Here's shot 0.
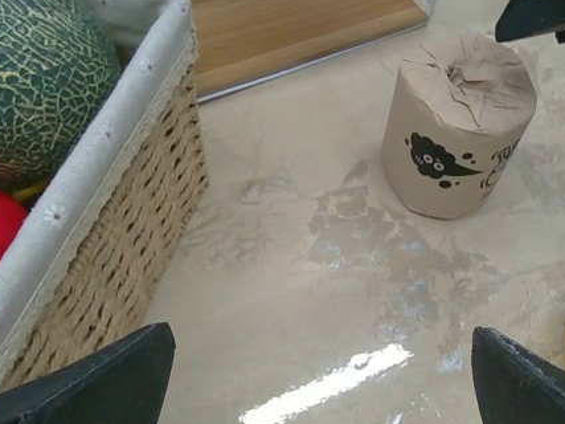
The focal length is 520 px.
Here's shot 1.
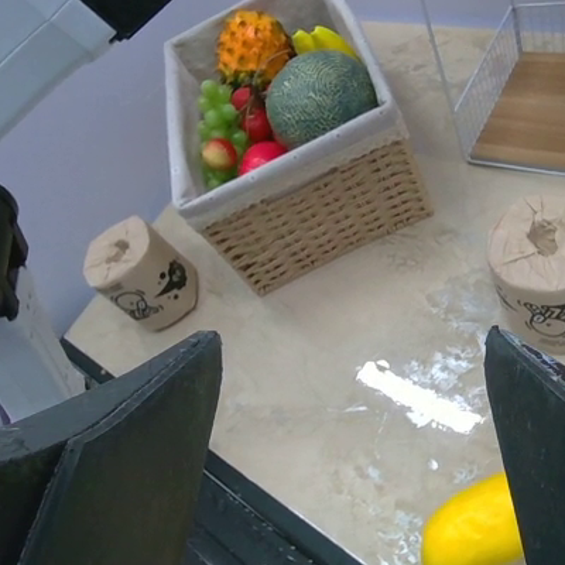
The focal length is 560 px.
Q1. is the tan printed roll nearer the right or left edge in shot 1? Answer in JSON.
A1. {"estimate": "left"}

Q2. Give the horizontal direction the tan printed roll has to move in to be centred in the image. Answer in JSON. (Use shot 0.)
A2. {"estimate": "left"}

